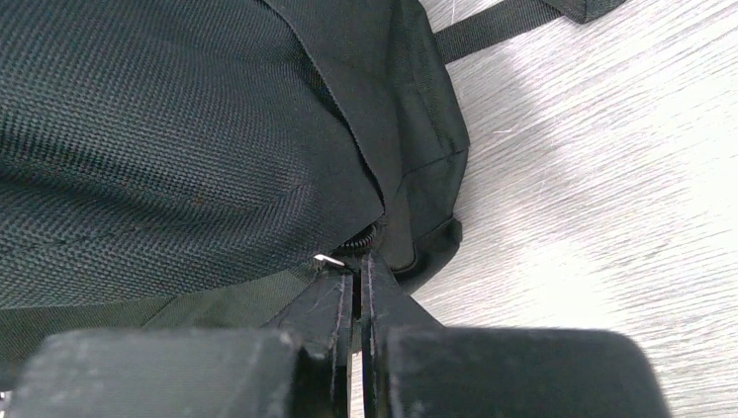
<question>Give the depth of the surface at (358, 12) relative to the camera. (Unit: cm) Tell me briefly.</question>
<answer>Seen from the camera, the surface at (358, 12) lies at a depth of 22.4 cm.</answer>
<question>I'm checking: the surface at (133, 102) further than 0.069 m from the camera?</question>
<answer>yes</answer>
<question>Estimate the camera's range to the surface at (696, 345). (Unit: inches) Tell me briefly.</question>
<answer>The surface at (696, 345) lies at roughly 9.6 in from the camera.</answer>
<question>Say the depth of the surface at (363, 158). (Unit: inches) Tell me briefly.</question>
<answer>The range from the camera to the surface at (363, 158) is 6.7 in.</answer>
